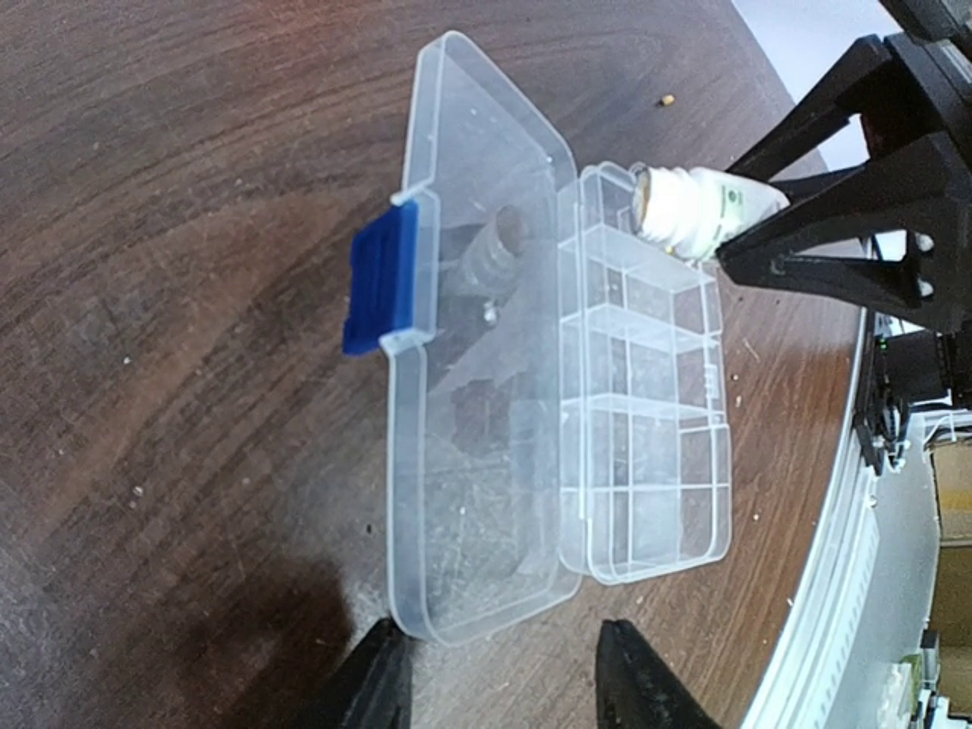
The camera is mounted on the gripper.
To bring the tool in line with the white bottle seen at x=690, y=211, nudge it right.
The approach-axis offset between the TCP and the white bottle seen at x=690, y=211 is eight centimetres.
